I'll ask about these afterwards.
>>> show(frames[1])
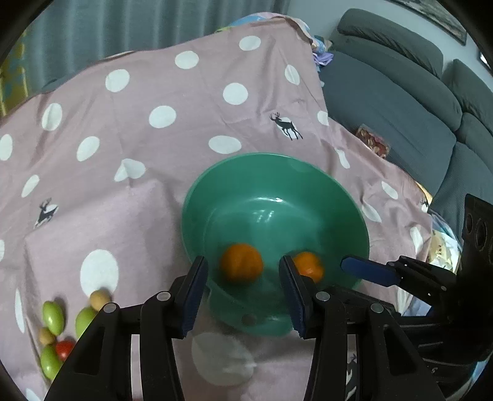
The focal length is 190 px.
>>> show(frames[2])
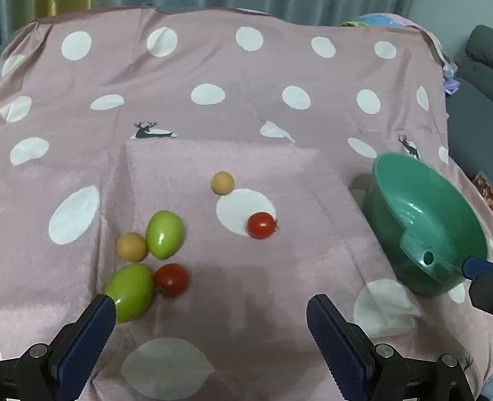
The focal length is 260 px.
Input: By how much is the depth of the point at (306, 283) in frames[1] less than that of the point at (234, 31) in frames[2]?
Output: 42.6 centimeters.
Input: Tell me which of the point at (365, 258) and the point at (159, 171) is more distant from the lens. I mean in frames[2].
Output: The point at (159, 171).
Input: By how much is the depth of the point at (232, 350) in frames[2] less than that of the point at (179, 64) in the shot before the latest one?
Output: 20.5 centimeters.
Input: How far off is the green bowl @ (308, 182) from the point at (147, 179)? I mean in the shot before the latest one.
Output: 24.0 centimeters.
